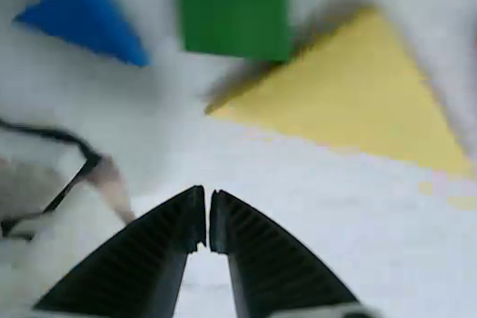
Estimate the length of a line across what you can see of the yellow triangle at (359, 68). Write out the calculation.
True size: about 4.7 cm
Edge pixels: (340, 147), (373, 12)
Size in pixels = sqrt((373 - 340)^2 + (147 - 12)^2) = 139 px
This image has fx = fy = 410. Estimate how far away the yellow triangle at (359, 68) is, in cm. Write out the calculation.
Depth = focal length * true size / size in pixels = 410 * 4.7 / 139 = 13.9 cm
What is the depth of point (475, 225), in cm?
16.5
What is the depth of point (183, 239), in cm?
11.2
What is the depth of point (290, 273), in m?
0.091
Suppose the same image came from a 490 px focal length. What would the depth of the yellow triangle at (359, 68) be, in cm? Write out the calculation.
Depth = focal length * true size / size in pixels = 490 * 4.7 / 139 = 16.6 cm
